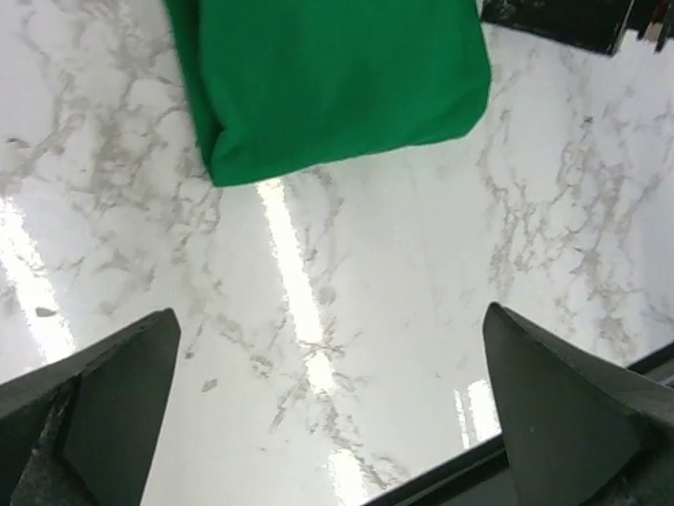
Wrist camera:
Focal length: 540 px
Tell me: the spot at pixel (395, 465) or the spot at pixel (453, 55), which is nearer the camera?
spot at pixel (453, 55)

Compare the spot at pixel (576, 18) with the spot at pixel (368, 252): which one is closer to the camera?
spot at pixel (576, 18)

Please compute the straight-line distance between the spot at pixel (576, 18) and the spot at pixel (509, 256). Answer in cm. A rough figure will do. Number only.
18

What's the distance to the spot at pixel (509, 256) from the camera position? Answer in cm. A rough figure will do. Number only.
41

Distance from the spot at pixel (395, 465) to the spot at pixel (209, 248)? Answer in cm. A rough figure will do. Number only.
22

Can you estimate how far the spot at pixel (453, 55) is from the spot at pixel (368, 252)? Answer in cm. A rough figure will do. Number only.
13

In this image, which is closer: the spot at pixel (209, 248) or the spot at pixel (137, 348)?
spot at pixel (137, 348)

